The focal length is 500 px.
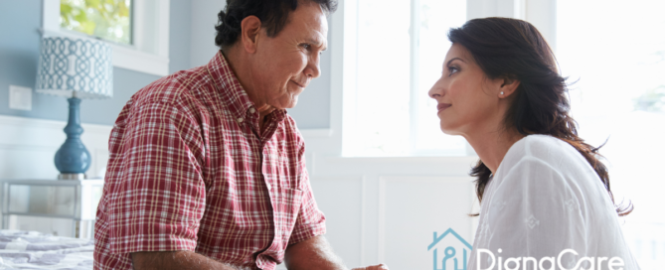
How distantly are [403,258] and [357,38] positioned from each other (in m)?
1.46

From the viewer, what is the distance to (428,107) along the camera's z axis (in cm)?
317

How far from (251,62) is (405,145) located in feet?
7.17

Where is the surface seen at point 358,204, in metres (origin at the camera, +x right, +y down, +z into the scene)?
(0.16, 0.44, 3.17)

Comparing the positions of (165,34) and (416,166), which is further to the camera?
(165,34)

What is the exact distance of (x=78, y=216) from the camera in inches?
93.4

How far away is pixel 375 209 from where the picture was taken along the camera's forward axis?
3.11 metres

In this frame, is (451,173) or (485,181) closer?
(485,181)

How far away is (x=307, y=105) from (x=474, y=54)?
2.31 m

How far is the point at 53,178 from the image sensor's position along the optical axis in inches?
110

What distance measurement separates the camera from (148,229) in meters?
0.89

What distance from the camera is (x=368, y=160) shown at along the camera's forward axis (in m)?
3.13

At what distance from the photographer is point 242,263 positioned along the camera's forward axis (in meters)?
1.12

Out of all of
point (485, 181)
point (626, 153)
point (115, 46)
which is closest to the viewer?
point (485, 181)

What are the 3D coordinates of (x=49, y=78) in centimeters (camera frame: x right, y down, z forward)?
(-142, -28, 252)

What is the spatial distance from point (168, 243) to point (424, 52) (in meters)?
2.53

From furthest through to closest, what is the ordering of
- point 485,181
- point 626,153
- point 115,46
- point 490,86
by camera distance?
1. point 115,46
2. point 626,153
3. point 485,181
4. point 490,86

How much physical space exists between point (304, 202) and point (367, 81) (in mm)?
2130

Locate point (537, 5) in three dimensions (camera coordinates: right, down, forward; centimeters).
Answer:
(113, -72, 277)

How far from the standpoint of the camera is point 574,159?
2.72 ft

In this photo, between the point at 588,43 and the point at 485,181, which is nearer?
the point at 485,181

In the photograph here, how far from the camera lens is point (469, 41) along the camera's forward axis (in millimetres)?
1145

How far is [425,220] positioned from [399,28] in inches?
49.9
